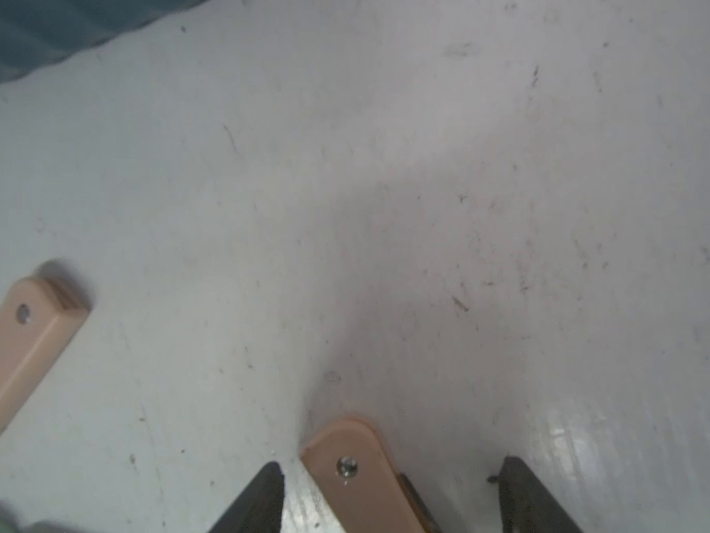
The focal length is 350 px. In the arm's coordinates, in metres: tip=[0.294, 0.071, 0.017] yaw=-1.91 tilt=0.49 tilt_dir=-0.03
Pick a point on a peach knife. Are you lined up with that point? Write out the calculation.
Peach knife: pixel (367, 492)
Spot straight below the gripper: (378, 480)
Gap right in the picture ≈ -0.002 m
Gap up in the picture ≈ -0.002 m
Picture right, in the arm's axes = (cos(yaw), sin(yaw)) = (cos(-1.91), sin(-1.91)) = (-0.333, -0.943)
Picture up, in the arm's axes = (-sin(yaw), cos(yaw)) = (0.943, -0.333)
Move = gap right × picture right + gap up × picture up = -0.002 × (-0.333, -0.943) + (-0.002) × (0.943, -0.333) = (-0.001, 0.003) m
Goal = tip + move = (0.294, 0.071) + (-0.001, 0.003) = (0.293, 0.074) m
Length of the move = √((-0.001)² + 0.003²) = 0.003 m
Lined up (within 0.02 m)? 0.003 < 0.02, so yes
